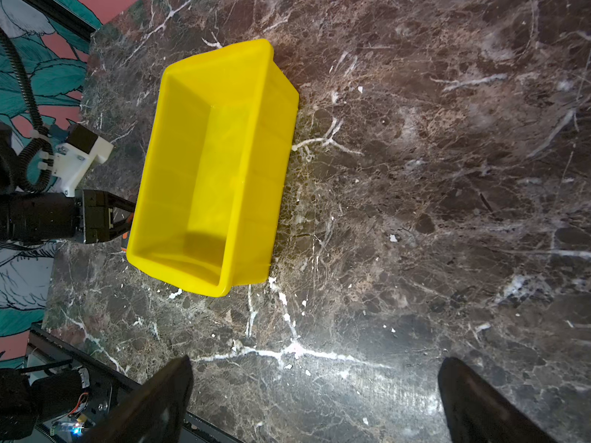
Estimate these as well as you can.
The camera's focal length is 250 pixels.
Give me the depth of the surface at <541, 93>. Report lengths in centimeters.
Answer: About 18.6 cm.
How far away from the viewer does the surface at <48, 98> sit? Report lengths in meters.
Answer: About 0.681 m from the camera.
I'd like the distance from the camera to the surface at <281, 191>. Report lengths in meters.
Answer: Roughly 0.300 m.
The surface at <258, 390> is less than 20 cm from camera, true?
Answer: no
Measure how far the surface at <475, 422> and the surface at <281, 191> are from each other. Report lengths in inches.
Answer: About 10.3 in.
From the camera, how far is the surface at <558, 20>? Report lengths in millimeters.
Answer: Close to 187 mm.
